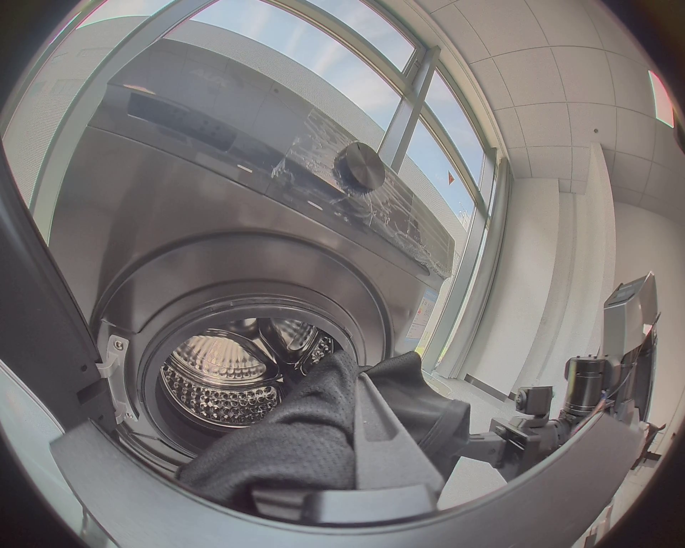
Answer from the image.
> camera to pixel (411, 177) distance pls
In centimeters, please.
It's 113.4 centimeters away.
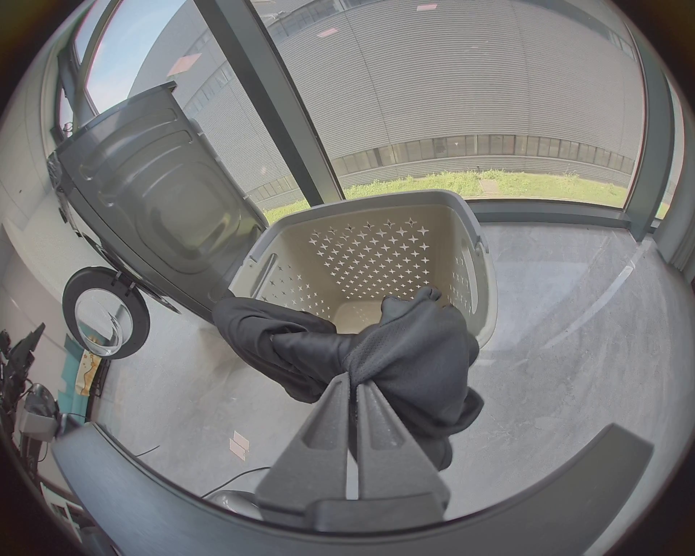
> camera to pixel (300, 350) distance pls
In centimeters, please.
It's 20.7 centimeters away.
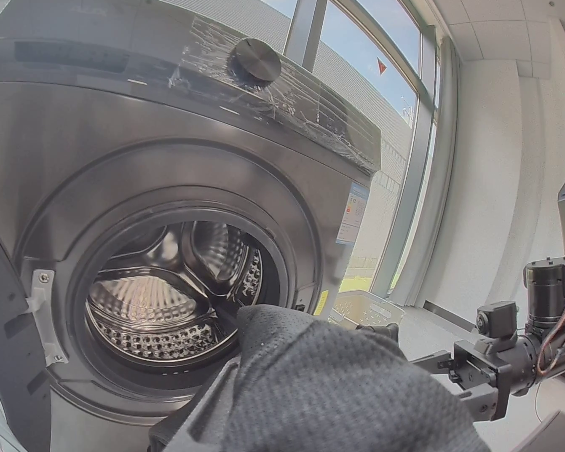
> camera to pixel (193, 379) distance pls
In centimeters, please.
It's 30.4 centimeters away.
